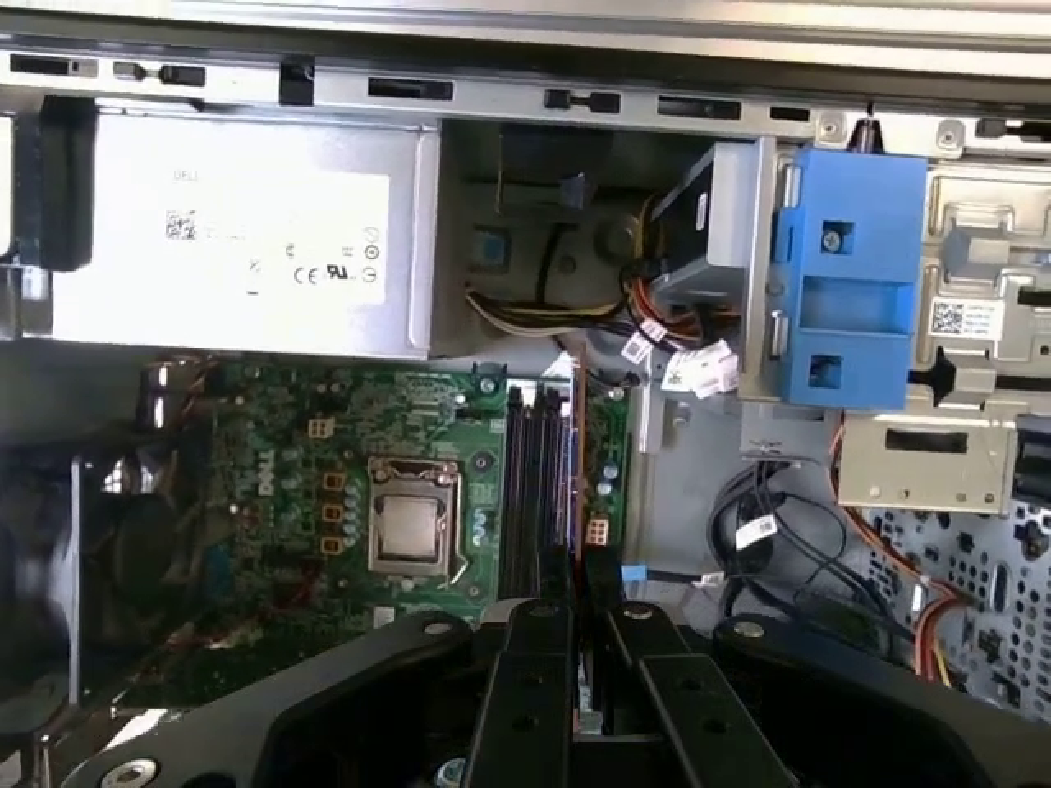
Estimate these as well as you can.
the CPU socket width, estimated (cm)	5.0
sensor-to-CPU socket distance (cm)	36.5
